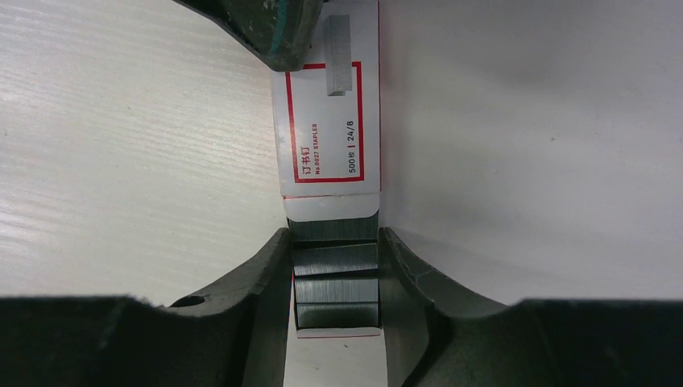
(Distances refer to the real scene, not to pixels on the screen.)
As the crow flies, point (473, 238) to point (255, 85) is 11.1 centimetres.
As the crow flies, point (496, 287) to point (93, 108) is 18.9 centimetres.
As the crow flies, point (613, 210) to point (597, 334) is 14.7 centimetres.
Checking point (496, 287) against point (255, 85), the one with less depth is point (255, 85).
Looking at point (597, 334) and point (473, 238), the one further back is point (473, 238).
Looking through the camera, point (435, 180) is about 14.4 centimetres away.
